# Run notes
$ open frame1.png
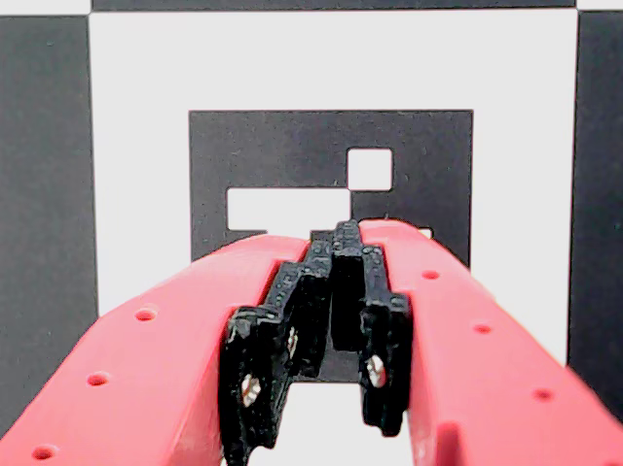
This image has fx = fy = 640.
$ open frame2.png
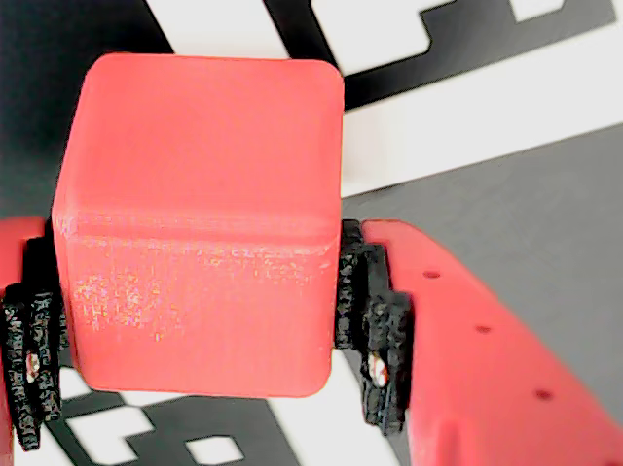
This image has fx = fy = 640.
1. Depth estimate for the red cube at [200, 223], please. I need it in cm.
11 centimetres.
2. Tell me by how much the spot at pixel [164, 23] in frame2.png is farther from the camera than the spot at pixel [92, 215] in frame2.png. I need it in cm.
4 centimetres.
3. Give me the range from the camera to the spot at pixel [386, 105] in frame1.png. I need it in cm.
15 centimetres.
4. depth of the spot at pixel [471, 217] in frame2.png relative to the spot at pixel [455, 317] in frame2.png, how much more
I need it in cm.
7 centimetres.
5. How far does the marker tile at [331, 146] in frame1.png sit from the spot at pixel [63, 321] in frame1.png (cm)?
8 centimetres.
